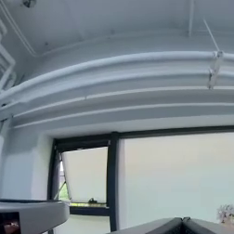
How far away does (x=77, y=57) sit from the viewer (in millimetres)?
2157

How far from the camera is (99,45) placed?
2137 millimetres

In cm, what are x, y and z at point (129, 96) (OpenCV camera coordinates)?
(12.1, -21.3, 149.8)

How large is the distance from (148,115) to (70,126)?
2.849ft

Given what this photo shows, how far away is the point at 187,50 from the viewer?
1.555m

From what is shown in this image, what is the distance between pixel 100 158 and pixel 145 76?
1.097m

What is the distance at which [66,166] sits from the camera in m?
1.959

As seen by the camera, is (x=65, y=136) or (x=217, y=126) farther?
(x=65, y=136)

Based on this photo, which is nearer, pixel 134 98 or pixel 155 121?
pixel 155 121

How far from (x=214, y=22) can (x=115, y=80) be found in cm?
167.5

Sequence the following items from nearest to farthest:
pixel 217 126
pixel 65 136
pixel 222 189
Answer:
pixel 222 189 → pixel 217 126 → pixel 65 136

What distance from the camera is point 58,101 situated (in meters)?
1.605

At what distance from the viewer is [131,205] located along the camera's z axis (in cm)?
132.9

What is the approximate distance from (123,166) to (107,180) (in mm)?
234

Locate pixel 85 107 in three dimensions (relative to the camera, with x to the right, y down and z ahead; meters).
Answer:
(-0.347, -0.110, 1.723)

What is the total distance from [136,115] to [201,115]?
0.645 m

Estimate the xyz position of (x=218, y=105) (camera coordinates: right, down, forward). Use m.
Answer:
(0.986, -0.163, 1.171)

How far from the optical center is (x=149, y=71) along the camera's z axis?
1189 millimetres

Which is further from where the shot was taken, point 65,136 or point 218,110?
point 65,136

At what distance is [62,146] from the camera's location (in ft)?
6.360

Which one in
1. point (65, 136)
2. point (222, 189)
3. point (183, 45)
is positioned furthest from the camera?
point (65, 136)

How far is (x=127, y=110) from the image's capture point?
150.1cm

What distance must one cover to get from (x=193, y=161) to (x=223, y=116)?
58.6 centimetres
